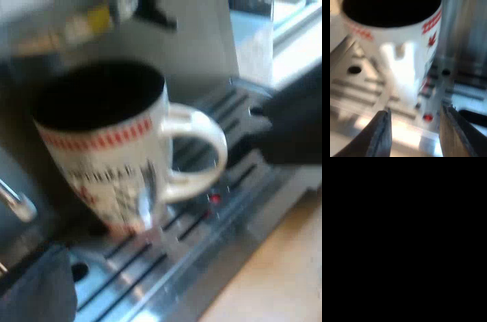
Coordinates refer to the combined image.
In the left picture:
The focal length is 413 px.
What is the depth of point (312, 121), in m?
0.206
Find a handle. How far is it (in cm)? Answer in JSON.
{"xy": [203, 154], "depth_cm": 35.7}
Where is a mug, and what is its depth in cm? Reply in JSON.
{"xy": [114, 154], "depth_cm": 23.4}
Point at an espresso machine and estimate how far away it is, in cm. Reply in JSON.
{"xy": [200, 41], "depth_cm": 38.5}
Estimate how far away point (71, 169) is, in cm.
24.8
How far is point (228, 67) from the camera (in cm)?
43.2
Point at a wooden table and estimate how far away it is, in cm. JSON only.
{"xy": [288, 273], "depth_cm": 32.8}
